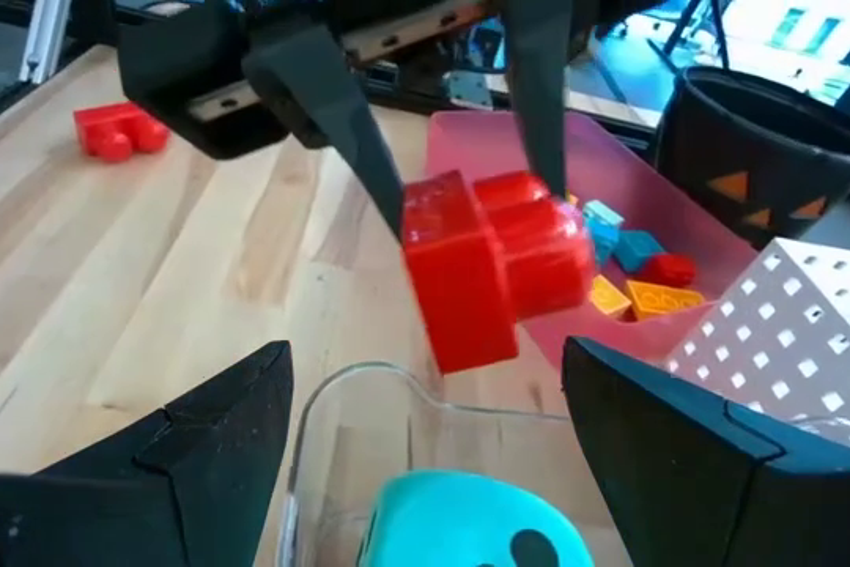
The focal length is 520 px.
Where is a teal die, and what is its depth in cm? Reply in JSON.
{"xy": [454, 518], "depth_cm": 18.0}
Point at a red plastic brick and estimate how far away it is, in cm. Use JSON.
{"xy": [118, 131], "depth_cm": 41.0}
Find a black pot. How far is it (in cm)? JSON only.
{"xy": [765, 155], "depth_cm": 38.5}
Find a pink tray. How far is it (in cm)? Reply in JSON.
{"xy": [476, 148], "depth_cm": 48.9}
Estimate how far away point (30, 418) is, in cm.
25.6
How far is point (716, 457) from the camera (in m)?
0.064
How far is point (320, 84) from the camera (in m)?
0.153
